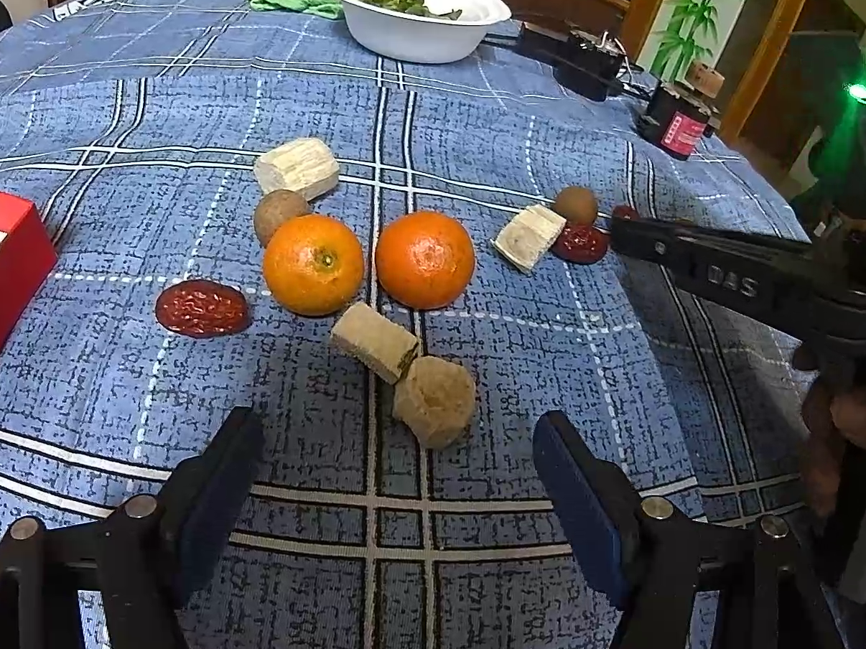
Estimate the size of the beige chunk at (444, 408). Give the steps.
True size ≈ 2.4 cm
Edges: (408, 369), (465, 430)
Size in the image = √((465 - 408)² + (430 - 369)²) = 83 px
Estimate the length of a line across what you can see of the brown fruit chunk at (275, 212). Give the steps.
True size ≈ 2.1 cm
Edges: (254, 229), (300, 194)
Size in the image = √((300 - 254)² + (229 - 194)²) = 58 px
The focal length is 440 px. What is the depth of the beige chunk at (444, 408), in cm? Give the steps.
Distance = focal length · true size / size in the image = 440 · 2.4 / 83 = 12.7 cm
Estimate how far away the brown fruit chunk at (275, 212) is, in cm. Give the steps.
Distance = focal length · true size / size in the image = 440 · 2.1 / 58 = 15.9 cm
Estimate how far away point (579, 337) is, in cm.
16.6
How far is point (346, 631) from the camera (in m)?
0.089
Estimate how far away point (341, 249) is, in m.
0.137
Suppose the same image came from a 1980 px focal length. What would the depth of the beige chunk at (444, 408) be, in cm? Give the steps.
Distance = focal length · true size / size in the image = 1980 · 2.4 / 83 = 57.3 cm
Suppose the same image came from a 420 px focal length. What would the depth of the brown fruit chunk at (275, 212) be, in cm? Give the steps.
Distance = focal length · true size / size in the image = 420 · 2.1 / 58 = 15.2 cm
